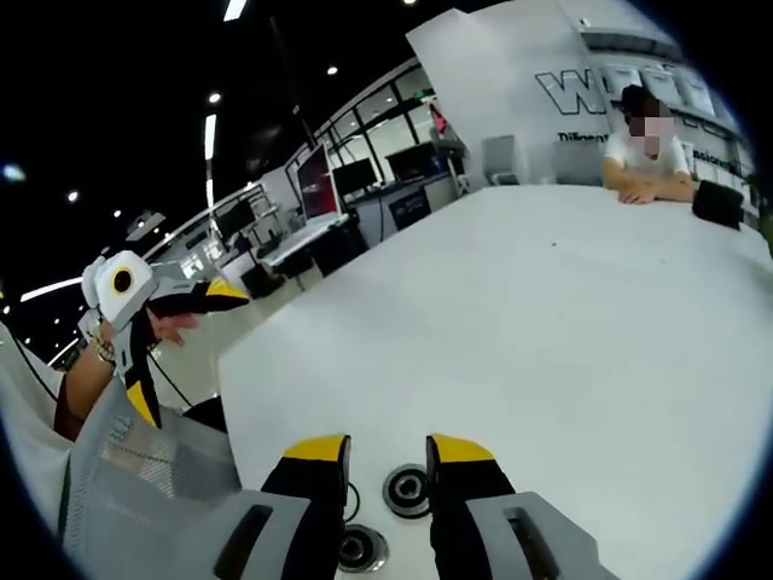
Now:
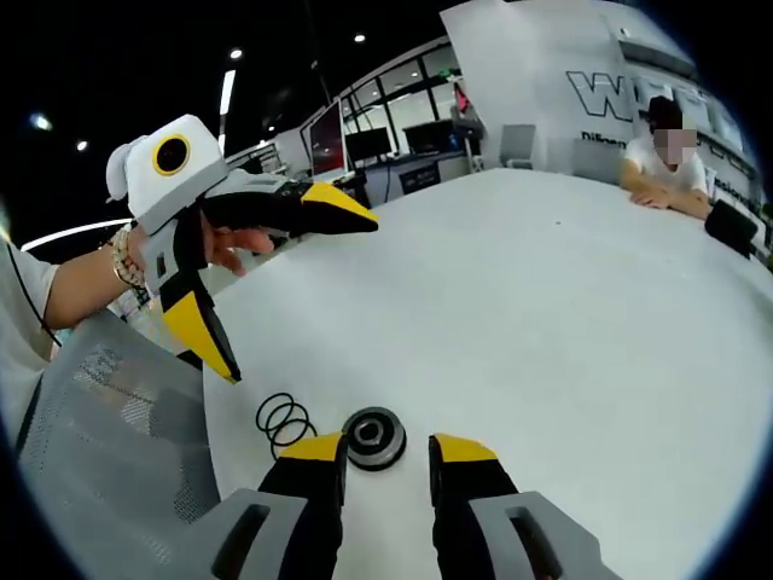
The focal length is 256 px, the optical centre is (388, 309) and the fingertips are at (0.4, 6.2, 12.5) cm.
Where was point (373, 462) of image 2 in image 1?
[412, 512]
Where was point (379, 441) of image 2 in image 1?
[418, 495]
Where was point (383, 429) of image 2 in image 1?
[421, 484]
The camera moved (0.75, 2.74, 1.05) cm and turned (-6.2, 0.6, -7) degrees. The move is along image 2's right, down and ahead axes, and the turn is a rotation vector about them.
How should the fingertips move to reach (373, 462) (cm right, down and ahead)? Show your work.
In image 1: (412, 512)
Lens distortion: too large to triangulate
Estimated depth ≈ 13.5 cm
Right of the camera ≈ -0.9 cm
Down from the camera ≈ 9.3 cm
From the fingertips = (right, down, depth) - fingertips = (-0.9, 9.3, 13.5) - (0.4, 6.2, 12.5) = (-1.3, 3.1, 1.0) cm
Would closing now pinch that exact spot? no
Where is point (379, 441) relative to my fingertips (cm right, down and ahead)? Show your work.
In image 1: (418, 495)
Lens distortion: too large to triangulate
Estimated depth ≈ 14.1 cm
Right of the camera ≈ -0.5 cm
Down from the camera ≈ 8.1 cm
From the fingertips = (right, down, depth) - fingertips = (-0.5, 8.1, 14.1) - (0.4, 6.2, 12.5) = (-0.9, 1.9, 1.6) cm
Would closing now pinch that exact spot? no
